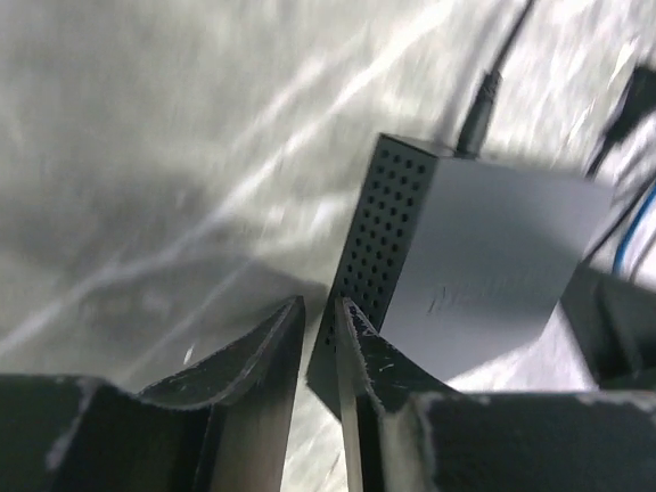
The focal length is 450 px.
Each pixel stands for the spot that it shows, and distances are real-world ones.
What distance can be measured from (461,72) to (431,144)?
0.089 feet

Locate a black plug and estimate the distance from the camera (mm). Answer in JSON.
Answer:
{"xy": [478, 99], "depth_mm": 149}

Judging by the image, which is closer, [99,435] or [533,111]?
[99,435]

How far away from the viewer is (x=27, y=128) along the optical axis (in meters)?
0.083

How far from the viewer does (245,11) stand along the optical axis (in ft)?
0.321

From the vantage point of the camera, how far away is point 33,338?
0.333 feet

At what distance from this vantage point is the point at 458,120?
0.160 metres

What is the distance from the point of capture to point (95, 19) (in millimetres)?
82

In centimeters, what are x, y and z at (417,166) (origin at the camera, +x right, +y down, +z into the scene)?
(2.7, -2.4, 13.3)

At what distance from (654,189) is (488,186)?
279 millimetres

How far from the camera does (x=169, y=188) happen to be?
0.346ft

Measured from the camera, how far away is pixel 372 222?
0.145 m

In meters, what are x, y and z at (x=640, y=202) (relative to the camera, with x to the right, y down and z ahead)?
(0.246, -0.034, 0.345)

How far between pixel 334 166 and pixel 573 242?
0.500ft

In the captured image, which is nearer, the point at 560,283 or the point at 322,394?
the point at 322,394

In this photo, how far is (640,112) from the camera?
232mm

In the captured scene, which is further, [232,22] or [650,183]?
[650,183]

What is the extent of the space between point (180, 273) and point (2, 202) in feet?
0.141
